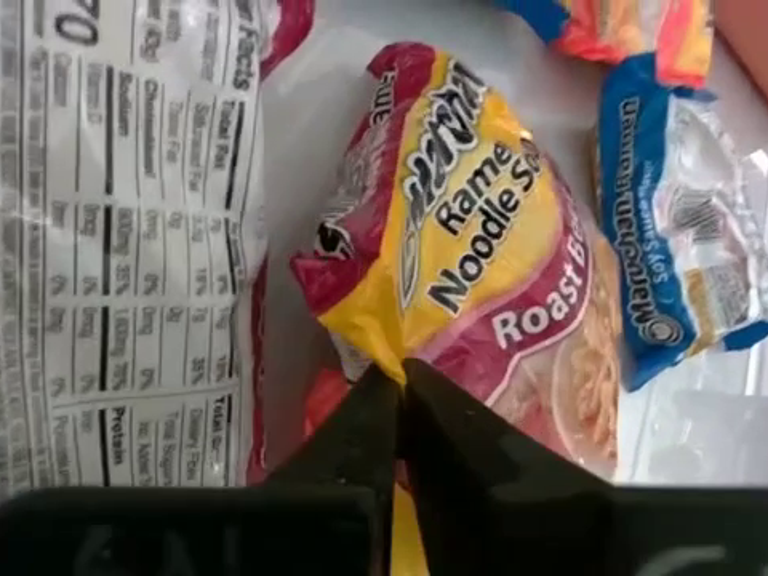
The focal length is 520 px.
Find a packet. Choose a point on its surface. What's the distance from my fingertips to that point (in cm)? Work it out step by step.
Where the fingertips would meet: at (393, 378), depth ≈ 10.9 cm
Packet: at (701, 293), depth ≈ 21.3 cm
Forward = object depth - fingertip depth = 21.3 - 10.9 = 10.4 cm
Right of the fingertips ≈ 13.7 cm
Down from the fingertips ≈ -1.7 cm
Total distance = √(forward² + right² + down²) = √(10.4² + 13.7² + (-1.7)²) = 17.3 cm
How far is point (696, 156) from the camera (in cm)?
22.0
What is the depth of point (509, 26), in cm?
22.2
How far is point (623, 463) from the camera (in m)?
0.21
